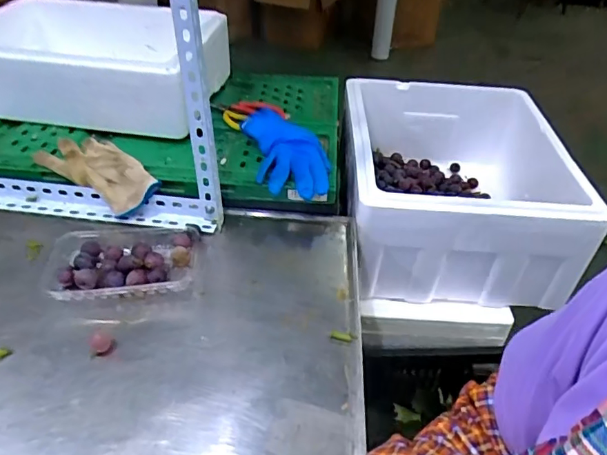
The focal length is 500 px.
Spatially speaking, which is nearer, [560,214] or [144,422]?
[144,422]

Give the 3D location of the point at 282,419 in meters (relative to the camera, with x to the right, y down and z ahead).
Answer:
(-0.021, 0.195, 0.513)

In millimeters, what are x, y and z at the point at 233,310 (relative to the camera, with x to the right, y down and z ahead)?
(-86, 102, 617)

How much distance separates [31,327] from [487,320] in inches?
25.87

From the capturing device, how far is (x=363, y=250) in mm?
780

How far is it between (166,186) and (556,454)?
25.19 inches

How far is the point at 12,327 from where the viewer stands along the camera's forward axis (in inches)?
23.03

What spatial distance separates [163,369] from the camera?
54.7 cm

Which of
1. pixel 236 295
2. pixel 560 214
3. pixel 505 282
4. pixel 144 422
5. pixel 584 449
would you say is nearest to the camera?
pixel 584 449

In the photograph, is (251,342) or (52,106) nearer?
(251,342)

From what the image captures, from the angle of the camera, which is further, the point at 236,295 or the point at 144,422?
the point at 236,295

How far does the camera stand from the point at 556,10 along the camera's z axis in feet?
6.600

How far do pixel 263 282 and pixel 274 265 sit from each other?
36 mm

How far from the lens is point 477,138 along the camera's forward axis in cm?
101.3

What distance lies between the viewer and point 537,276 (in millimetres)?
777

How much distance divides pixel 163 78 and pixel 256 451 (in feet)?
1.711

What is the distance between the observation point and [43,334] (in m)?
0.583

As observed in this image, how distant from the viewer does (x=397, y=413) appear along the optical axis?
0.905 m

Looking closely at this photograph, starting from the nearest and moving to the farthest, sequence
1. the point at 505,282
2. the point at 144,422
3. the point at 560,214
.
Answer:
1. the point at 144,422
2. the point at 560,214
3. the point at 505,282

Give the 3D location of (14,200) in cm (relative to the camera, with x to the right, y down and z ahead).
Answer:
(-42.1, -4.0, 73.7)

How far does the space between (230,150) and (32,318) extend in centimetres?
37.6

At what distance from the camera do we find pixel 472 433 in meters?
0.341

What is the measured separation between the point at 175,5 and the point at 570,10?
6.661ft
